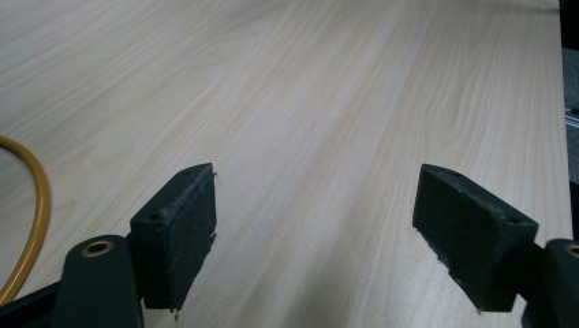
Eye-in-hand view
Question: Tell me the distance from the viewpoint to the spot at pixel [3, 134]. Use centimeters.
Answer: 18.4 centimeters.

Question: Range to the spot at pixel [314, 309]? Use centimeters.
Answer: 13.0 centimeters.

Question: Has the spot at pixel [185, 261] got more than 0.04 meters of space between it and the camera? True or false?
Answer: True.

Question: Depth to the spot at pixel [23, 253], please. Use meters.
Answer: 0.139 meters.

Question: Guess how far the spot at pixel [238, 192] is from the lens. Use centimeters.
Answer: 16.3 centimeters.

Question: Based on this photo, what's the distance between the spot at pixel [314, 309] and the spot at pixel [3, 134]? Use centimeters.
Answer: 21.3 centimeters.

